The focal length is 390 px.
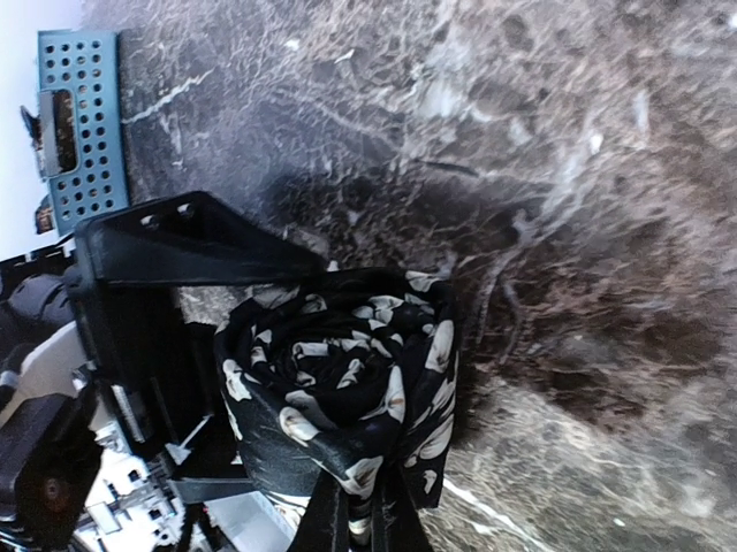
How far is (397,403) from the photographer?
0.082 metres

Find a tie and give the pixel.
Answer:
(346, 380)

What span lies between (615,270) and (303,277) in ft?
0.293

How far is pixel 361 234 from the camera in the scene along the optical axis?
13.5 cm

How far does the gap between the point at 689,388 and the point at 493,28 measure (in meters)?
0.100

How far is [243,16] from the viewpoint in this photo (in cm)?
14.6

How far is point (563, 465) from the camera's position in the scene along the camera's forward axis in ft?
0.331

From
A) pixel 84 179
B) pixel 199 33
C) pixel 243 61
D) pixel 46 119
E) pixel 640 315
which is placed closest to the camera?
pixel 640 315

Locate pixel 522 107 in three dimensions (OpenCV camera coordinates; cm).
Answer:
(3.9, -4.1, 8.3)

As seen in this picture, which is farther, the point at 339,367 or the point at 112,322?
the point at 112,322

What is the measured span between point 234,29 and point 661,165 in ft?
0.580

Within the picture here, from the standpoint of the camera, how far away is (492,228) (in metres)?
0.099

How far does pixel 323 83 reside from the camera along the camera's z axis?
12.6cm

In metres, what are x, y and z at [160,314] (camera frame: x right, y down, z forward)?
(-0.086, 0.016, 0.157)

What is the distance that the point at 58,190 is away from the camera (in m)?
0.290

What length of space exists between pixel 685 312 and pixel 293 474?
4.11 inches

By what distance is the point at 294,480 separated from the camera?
9.5 centimetres

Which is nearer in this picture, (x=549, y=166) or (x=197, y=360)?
(x=549, y=166)
